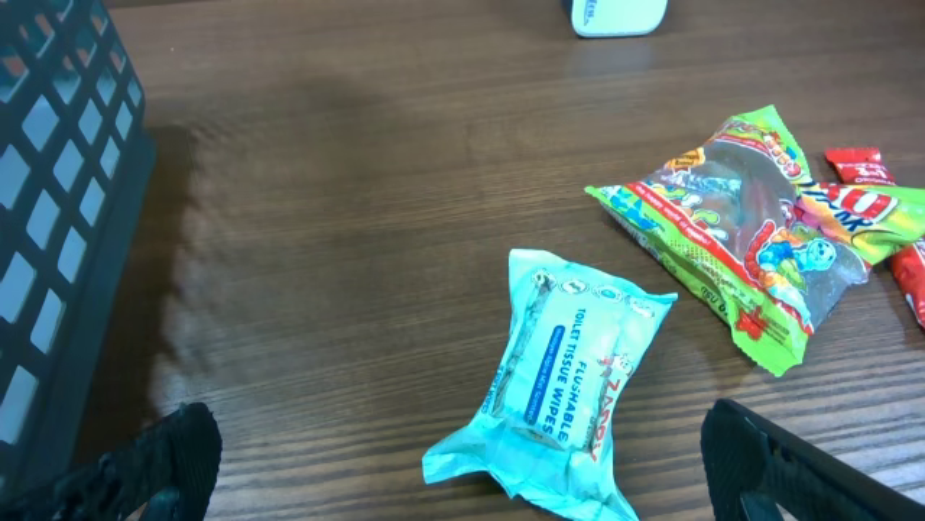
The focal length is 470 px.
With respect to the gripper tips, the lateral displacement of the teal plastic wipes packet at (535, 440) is 27 millimeters to the right.
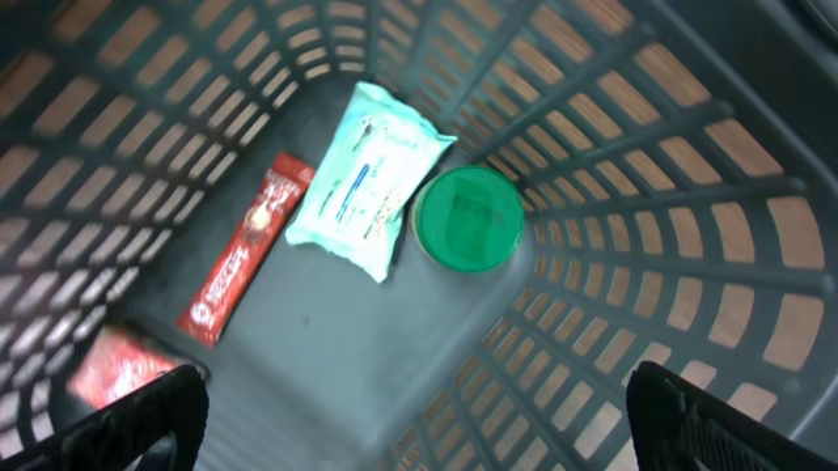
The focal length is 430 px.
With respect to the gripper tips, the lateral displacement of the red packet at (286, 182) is 102 millimeters to the left.
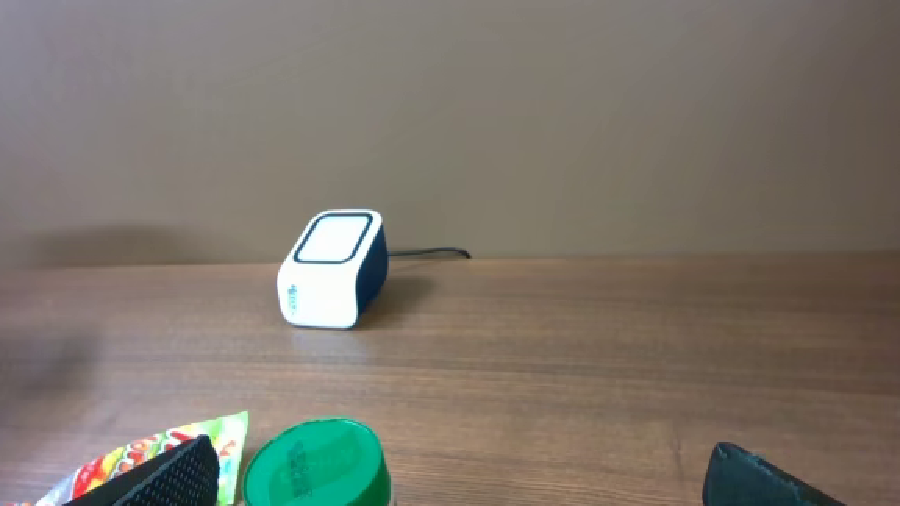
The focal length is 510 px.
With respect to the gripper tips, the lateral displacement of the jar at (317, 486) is 64 millimeters to the left.
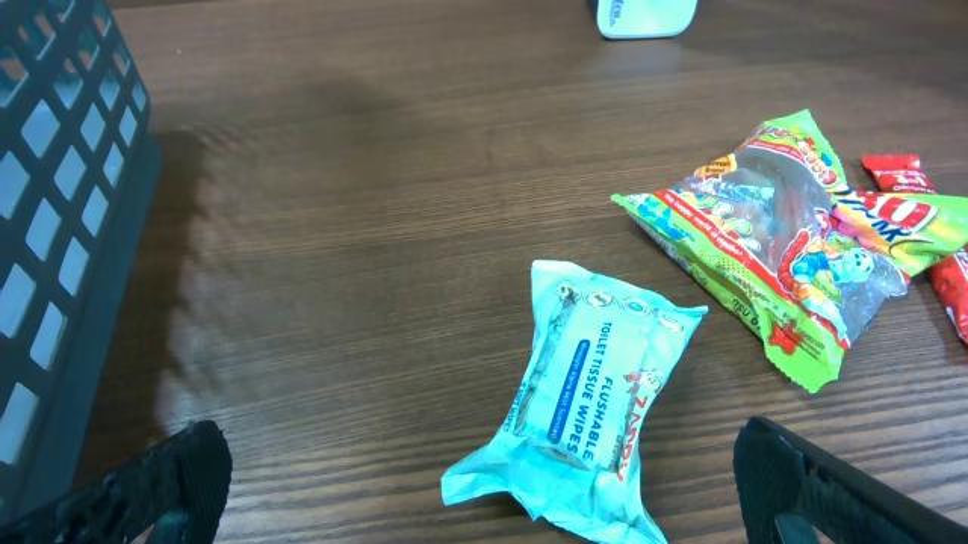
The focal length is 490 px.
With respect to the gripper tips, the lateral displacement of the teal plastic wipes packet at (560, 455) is 27 millimeters to the right.
